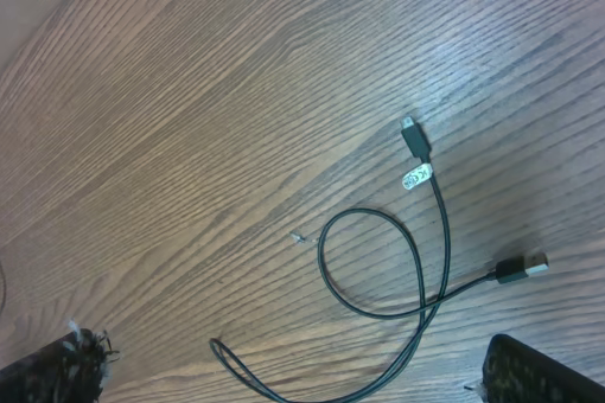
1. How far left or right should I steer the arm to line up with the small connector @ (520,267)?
Best guess: 14.2 centimeters to the right.
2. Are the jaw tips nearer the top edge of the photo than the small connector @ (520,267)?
No.
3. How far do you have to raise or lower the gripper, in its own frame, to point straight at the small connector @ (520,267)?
It's 6.5 centimeters down in the gripper's frame.
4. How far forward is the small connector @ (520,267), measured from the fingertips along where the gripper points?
Something like 13.9 centimeters.
